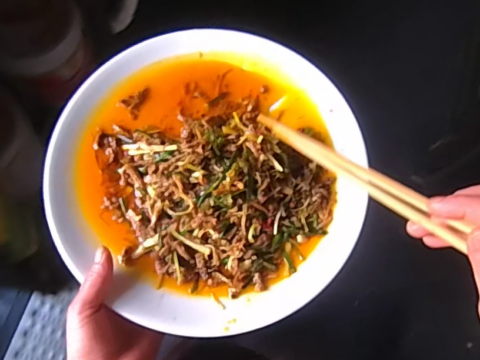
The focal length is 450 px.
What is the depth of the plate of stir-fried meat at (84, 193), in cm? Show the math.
Edge pixels: (43, 193), (367, 193)
Real size ≈ 30.6 cm
Size in the image = 367 − 43 = 324 px
Distance = focal length × real size / size in the image = 450 × 30.6 / 324 = 42.5 cm
